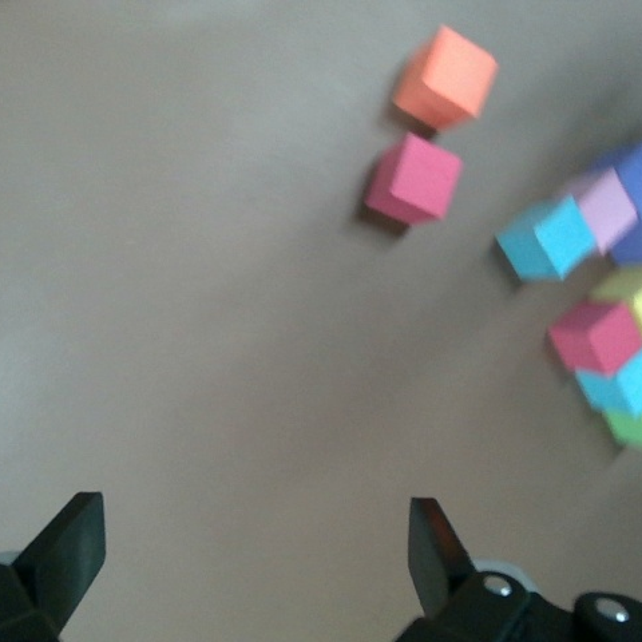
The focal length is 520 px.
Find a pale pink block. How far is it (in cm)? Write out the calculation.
Pixel: (599, 194)
Endpoints: (583, 176), (623, 235)
Span in pixels = sqrt((623 - 583)^2 + (235 - 176)^2) = 71 px
Physical span: about 8.1 cm
Distance from the camera = focal length * physical span / span in pixels = 520 * 8.1 / 71 = 59.3 cm
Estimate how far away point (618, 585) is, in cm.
67.1
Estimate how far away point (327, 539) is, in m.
0.55
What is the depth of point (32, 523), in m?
0.47
